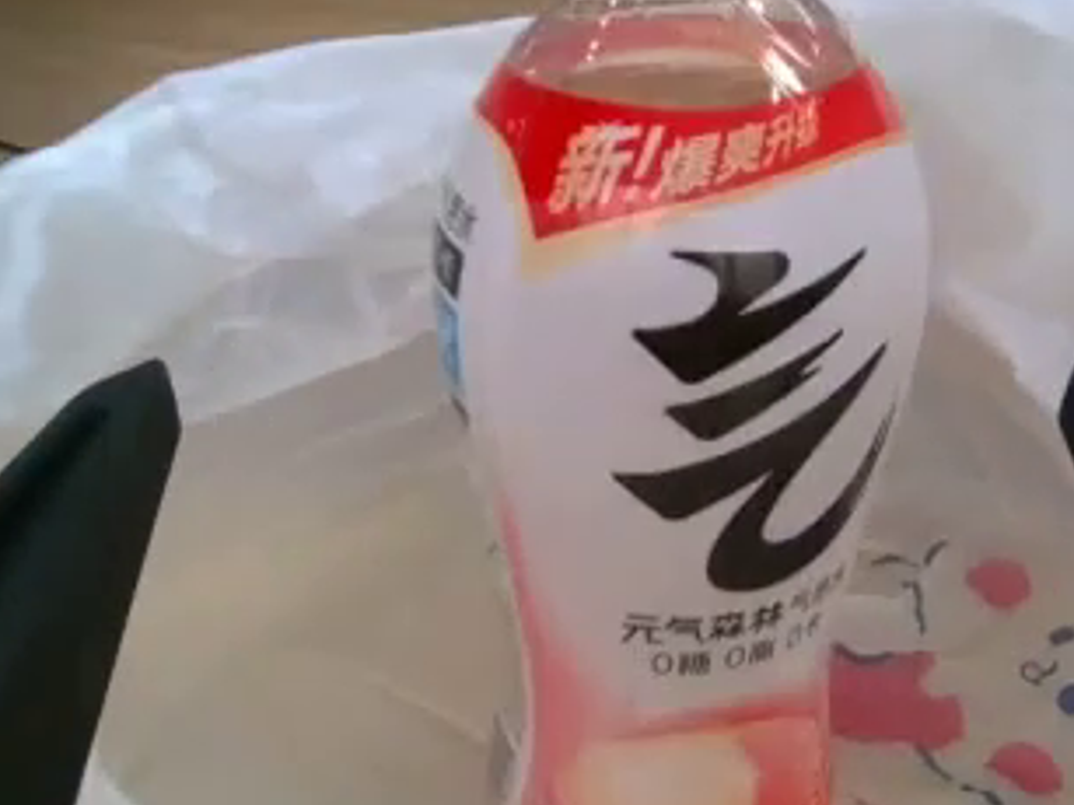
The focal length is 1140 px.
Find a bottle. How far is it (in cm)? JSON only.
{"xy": [676, 229], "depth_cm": 12.2}
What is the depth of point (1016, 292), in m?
0.20
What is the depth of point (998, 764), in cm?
26.2
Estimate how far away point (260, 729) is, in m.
0.26
